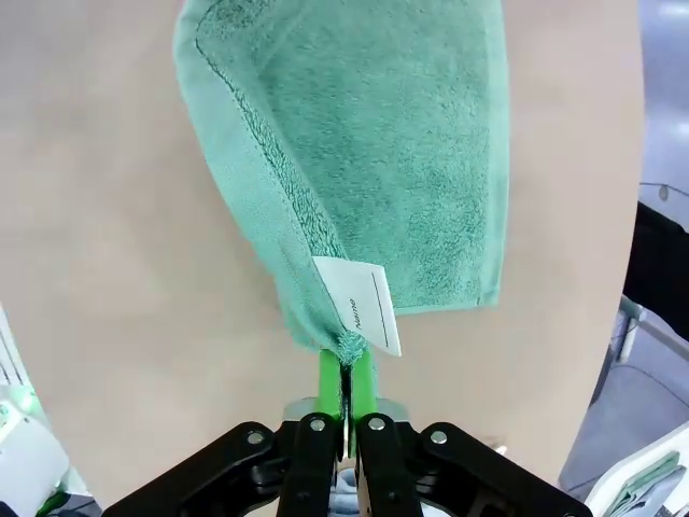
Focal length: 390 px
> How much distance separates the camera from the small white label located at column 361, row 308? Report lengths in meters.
Close to 0.132 meters.
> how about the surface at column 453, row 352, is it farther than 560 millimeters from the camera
no
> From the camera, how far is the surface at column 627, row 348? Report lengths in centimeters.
Its depth is about 154.8 centimeters.
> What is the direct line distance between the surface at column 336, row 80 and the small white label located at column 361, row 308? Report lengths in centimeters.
~16.7 centimeters
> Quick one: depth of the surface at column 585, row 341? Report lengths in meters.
Estimated at 0.348 meters.
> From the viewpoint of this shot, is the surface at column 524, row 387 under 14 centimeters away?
no
